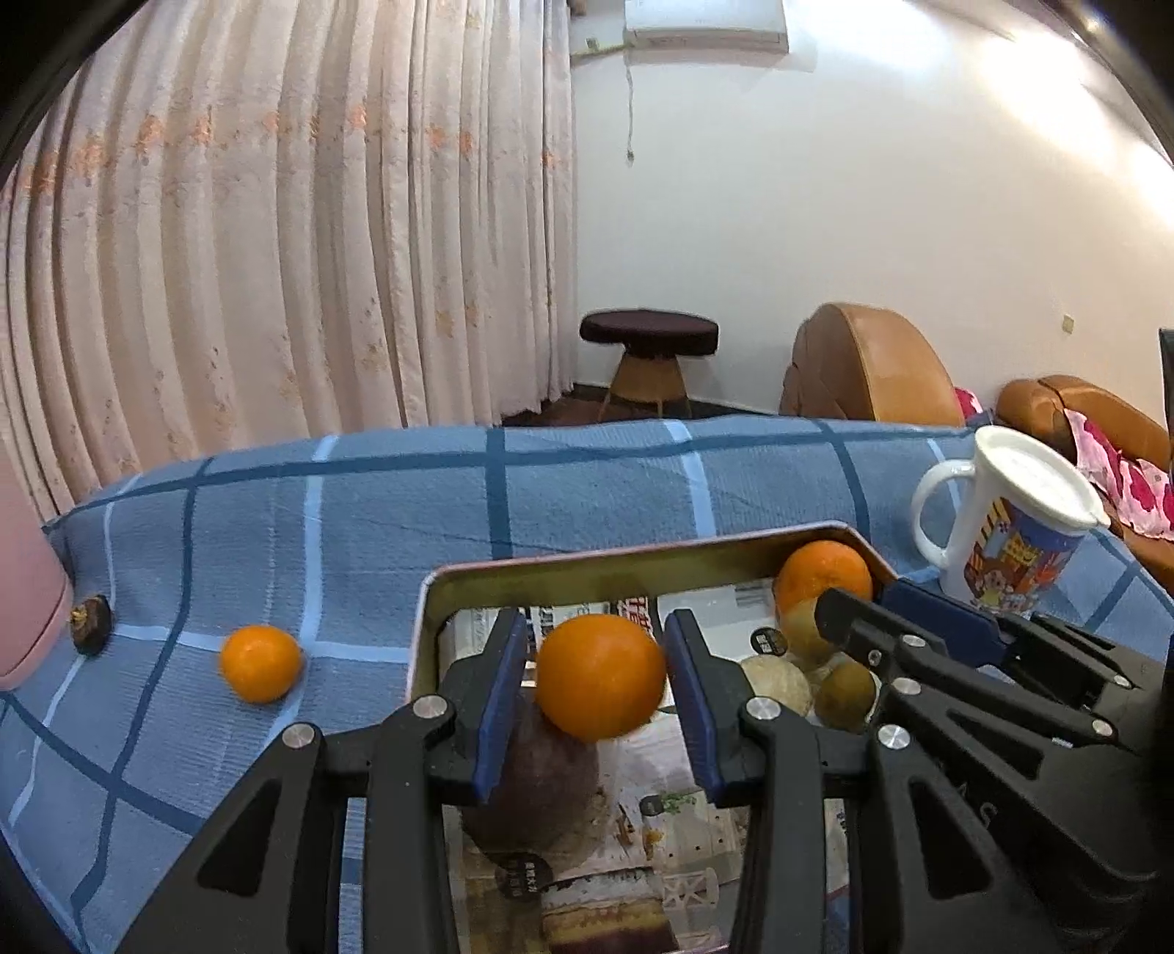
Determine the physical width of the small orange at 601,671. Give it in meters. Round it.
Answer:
0.03 meters
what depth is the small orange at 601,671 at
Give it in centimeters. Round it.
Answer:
10 centimeters
